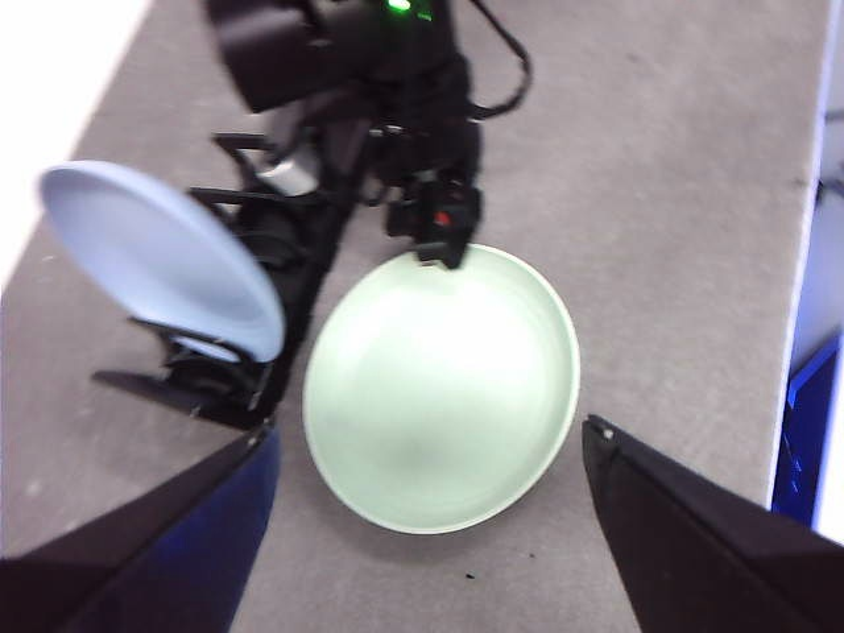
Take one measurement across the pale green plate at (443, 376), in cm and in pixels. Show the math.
Actual size ≈ 20.1 cm
Edge pixels: (304, 409), (578, 373)
Size in the image = √((578 − 304)² + (409 − 373)²) = 276 px
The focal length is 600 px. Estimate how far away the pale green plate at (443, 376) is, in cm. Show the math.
Distance = focal length × actual size / size in the image = 600 × 20.1 / 276 = 43.7 cm
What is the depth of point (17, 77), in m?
0.669
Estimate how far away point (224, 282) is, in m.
0.450
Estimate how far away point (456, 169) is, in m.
0.375
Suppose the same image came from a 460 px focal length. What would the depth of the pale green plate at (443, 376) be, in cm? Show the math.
Distance = focal length × actual size / size in the image = 460 × 20.1 / 276 = 33.5 cm
